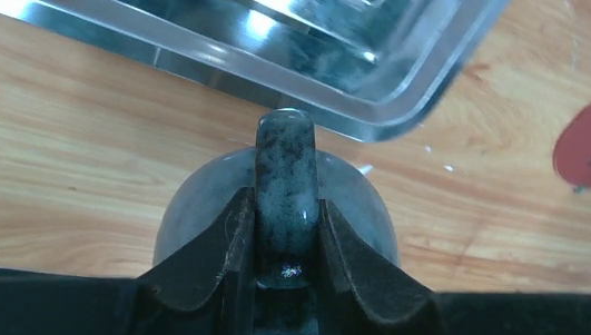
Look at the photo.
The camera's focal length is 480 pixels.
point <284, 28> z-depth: 0.237 metres
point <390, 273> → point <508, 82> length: 0.246 metres
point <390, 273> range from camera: 0.088 metres
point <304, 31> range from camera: 0.240 metres
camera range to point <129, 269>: 0.301 metres
